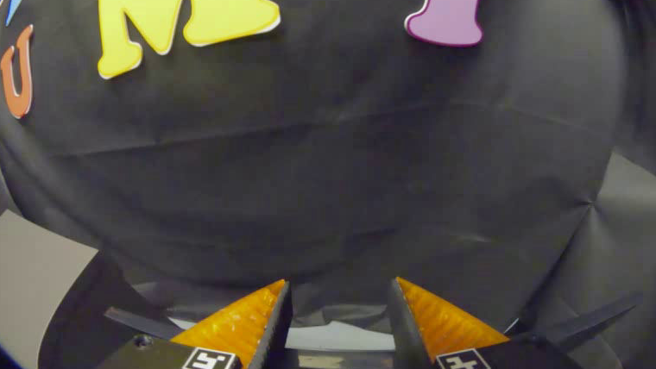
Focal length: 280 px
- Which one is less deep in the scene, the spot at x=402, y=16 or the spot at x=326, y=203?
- the spot at x=402, y=16
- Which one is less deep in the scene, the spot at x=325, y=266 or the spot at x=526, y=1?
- the spot at x=526, y=1
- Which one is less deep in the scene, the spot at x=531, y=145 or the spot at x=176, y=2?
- the spot at x=176, y=2
